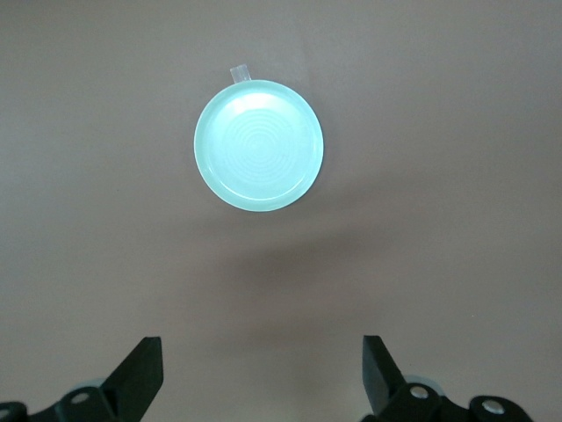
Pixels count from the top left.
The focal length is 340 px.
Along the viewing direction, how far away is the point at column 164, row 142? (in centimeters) 49.9 cm
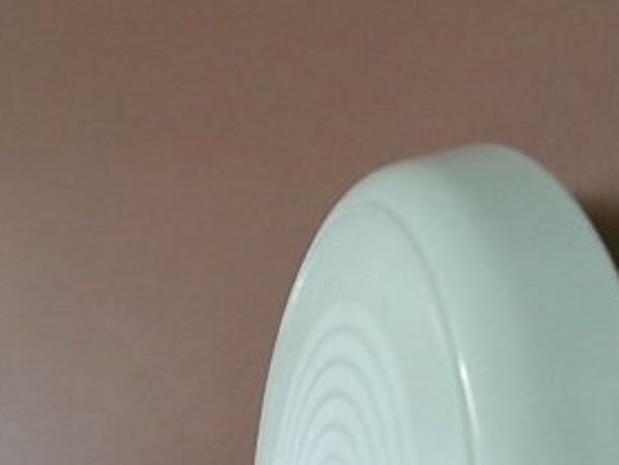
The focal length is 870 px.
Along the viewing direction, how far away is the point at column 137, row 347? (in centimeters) 33.7 cm
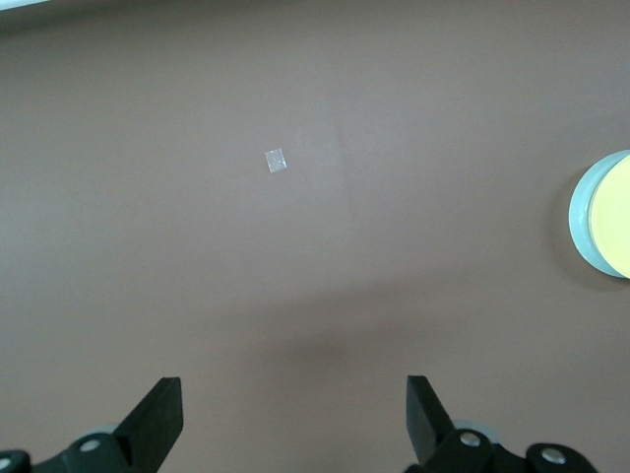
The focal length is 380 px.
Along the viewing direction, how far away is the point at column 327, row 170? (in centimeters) 54.4 cm
